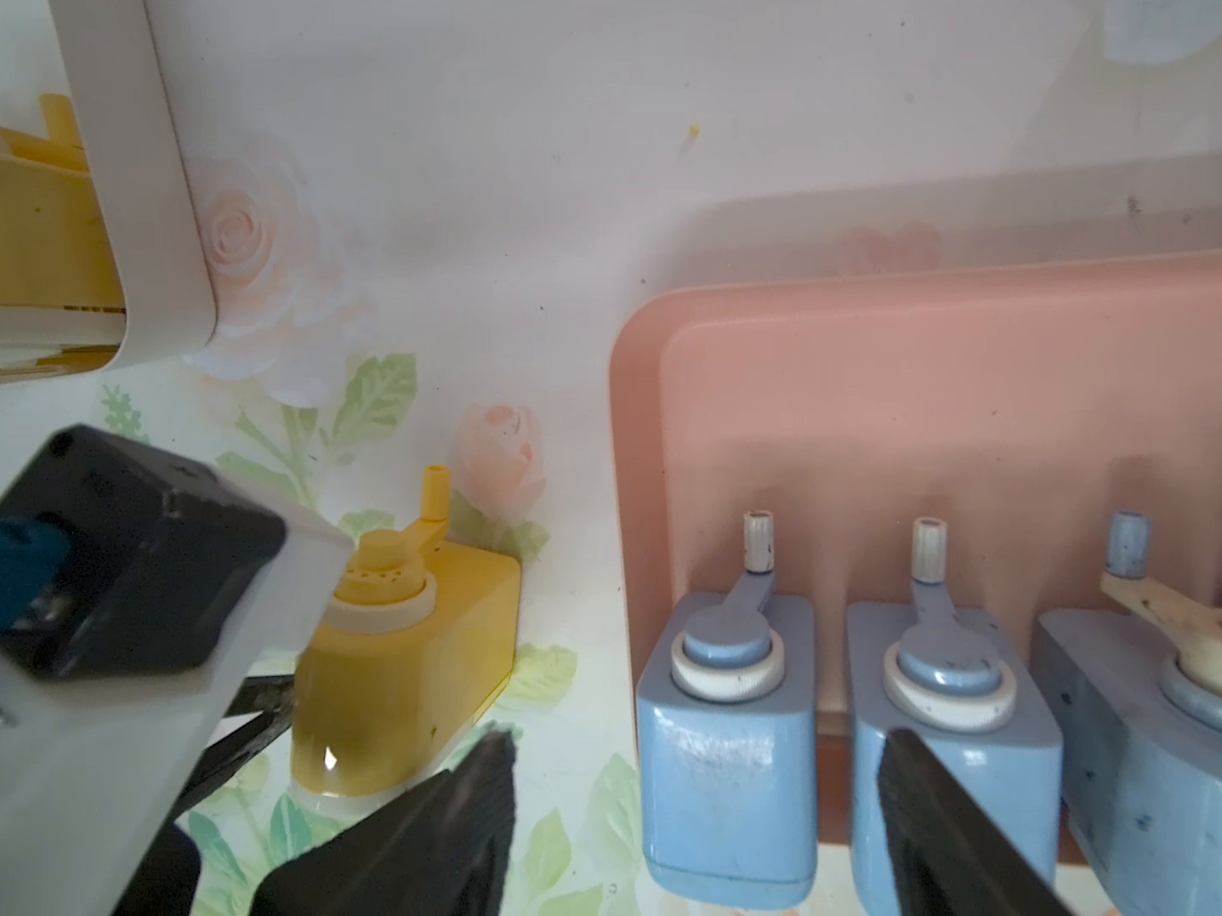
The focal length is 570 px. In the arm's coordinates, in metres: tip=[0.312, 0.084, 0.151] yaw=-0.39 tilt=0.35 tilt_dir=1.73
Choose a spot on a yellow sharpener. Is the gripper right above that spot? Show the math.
Yellow sharpener: pixel (408, 658)
Where the gripper would land: (762, 516)
Error right in the image: about -0.107 m
Error up in the image: about -0.033 m
Image right, in the arm's axes = (cos(yaw), sin(yaw)) = (cos(-0.39), sin(-0.39)) = (0.925, -0.380)
Image up, in the arm's axes = (-sin(yaw), cos(yaw)) = (0.380, 0.925)
Move = error right * image right + error up * image up = -0.107 * (0.925, -0.380) + (-0.033) * (0.380, 0.925) = (-0.112, 0.010) m
Target = tip + move = (0.312, 0.084) + (-0.112, 0.010) = (0.200, 0.094) m
Distance to move = sqrt((-0.112)^2 + 0.010^2) = 0.112 m
Lined up (within 0.02 m)? 0.112 >= 0.02, so no
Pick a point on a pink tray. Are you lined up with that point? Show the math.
Pink tray: pixel (1207, 389)
Where the gripper would land: (762, 516)
Error right in the image: about 0.150 m
Error up in the image: about 0.046 m
Image right, in the arm's axes = (cos(yaw), sin(yaw)) = (cos(-0.39), sin(-0.39)) = (0.925, -0.380)
Image up, in the arm's axes = (-sin(yaw), cos(yaw)) = (0.380, 0.925)
Move = error right * image right + error up * image up = 0.150 * (0.925, -0.380) + 0.046 * (0.380, 0.925) = (0.156, -0.014) m
Target = tip + move = (0.312, 0.084) + (0.156, -0.014) = (0.468, 0.070) m
Distance to move = sqrt(0.156^2 + (-0.014)^2) = 0.157 m
Lined up (within 0.02 m)? 0.157 >= 0.02, so no
